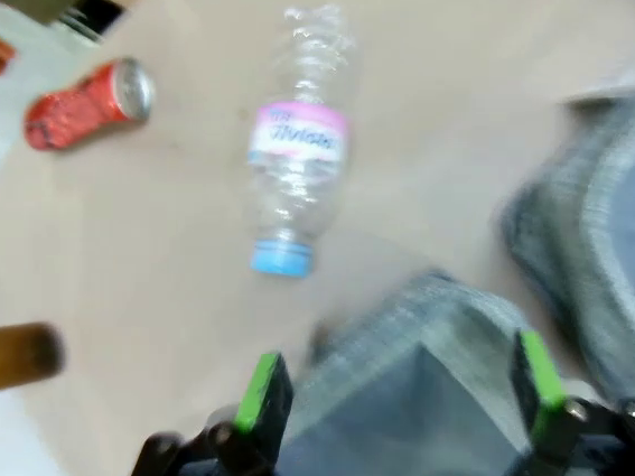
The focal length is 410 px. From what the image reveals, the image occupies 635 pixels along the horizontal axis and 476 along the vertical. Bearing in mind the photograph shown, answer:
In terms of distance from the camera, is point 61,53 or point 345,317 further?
point 61,53

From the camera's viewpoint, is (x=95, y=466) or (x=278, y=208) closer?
(x=278, y=208)

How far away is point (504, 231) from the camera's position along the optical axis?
240mm

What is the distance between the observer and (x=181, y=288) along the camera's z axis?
28.8 cm

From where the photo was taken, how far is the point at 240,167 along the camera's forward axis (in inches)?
11.19

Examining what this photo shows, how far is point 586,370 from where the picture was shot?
8.91 inches

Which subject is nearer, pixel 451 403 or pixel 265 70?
pixel 451 403

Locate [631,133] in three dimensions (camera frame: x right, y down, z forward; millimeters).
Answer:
(131, -45, 130)

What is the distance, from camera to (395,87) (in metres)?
0.264

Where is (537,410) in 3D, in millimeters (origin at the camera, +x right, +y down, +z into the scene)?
(59, 46, 91)

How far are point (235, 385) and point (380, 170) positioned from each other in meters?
0.181

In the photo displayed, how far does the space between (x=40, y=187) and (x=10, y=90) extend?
1.215 m

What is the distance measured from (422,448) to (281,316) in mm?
133

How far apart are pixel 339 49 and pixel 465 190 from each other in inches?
5.33

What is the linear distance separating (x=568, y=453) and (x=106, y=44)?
435mm

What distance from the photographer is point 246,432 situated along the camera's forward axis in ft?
0.315

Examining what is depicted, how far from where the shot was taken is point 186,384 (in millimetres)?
284

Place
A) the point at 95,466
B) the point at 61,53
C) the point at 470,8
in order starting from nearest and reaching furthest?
the point at 470,8
the point at 95,466
the point at 61,53

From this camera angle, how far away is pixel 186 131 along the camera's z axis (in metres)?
0.296

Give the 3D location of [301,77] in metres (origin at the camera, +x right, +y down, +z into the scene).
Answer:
(-0.012, -0.114, 0.274)

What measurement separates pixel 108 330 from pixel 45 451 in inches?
7.34

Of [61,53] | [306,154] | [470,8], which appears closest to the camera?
[306,154]

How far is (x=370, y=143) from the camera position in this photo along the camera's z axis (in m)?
0.266
